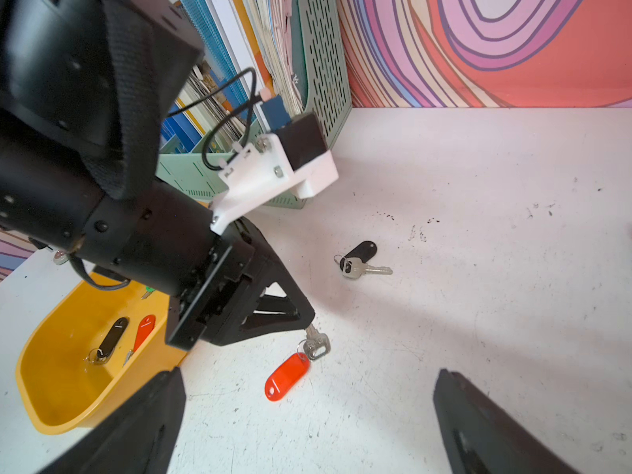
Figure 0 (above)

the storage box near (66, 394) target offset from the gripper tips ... left 26.4 centimeters, then down 17.7 centimeters, then forward 11.6 centimeters
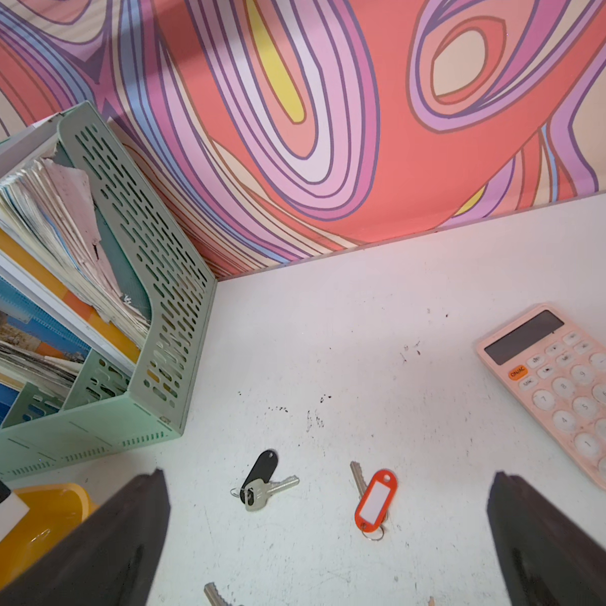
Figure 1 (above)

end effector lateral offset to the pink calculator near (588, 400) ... right 20.7 centimeters
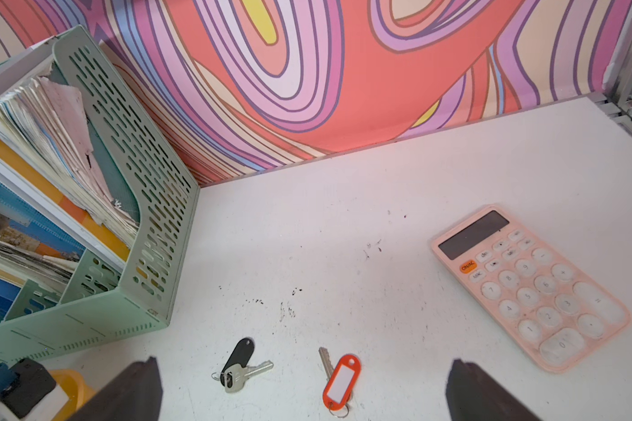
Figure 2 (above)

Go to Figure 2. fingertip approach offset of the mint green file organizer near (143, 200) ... 31.0 centimeters
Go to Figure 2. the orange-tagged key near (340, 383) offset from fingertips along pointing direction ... 12.5 centimeters
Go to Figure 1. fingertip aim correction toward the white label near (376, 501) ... right 3.5 centimeters, then down 18.1 centimeters
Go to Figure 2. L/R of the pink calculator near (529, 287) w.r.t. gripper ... right
